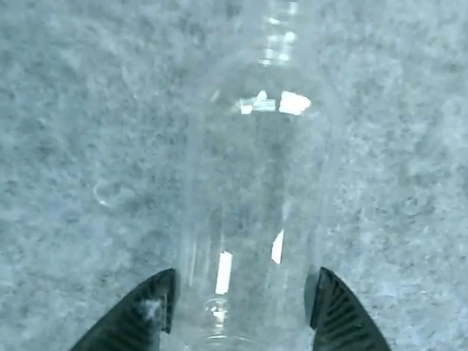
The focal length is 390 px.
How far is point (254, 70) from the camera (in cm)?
11.6
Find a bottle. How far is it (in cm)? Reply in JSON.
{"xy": [263, 134], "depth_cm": 12.2}
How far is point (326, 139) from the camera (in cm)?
12.6
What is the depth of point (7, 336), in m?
0.132
